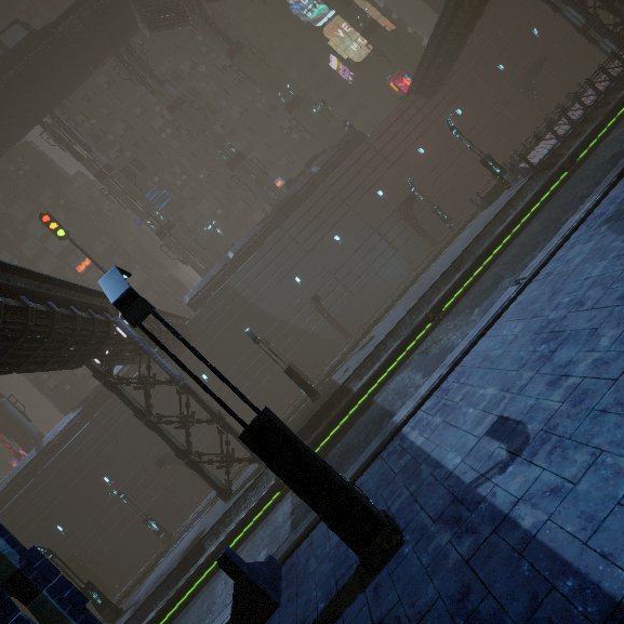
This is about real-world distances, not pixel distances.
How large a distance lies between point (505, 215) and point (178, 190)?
39.0 m

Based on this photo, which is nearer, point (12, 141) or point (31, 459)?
point (31, 459)

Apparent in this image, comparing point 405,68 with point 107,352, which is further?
point 405,68

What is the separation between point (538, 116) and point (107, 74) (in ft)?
169

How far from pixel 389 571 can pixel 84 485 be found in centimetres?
3490

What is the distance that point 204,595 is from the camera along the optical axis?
1291 cm

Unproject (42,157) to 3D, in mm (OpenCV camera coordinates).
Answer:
(-34102, -19520, 44390)

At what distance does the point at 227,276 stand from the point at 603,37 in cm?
3115

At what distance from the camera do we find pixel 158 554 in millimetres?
24701

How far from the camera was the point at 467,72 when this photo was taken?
35.5 meters

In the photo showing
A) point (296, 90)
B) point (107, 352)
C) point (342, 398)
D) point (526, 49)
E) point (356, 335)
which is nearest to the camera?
point (342, 398)

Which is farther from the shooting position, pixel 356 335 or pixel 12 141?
pixel 12 141

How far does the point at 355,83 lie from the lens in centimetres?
4811

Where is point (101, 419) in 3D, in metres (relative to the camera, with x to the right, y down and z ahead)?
(-18.65, 9.51, 30.24)

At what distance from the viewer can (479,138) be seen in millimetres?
34768

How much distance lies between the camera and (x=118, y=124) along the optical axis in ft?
148

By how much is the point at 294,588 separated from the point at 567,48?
51190 millimetres

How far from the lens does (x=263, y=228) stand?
33.6 meters

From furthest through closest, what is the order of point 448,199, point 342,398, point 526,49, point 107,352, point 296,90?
1. point 296,90
2. point 526,49
3. point 448,199
4. point 107,352
5. point 342,398

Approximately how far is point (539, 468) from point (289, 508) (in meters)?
11.2

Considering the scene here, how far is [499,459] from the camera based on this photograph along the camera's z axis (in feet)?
13.8

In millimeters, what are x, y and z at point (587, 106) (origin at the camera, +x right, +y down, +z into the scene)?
(15084, -11200, 19383)

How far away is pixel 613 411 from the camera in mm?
3430
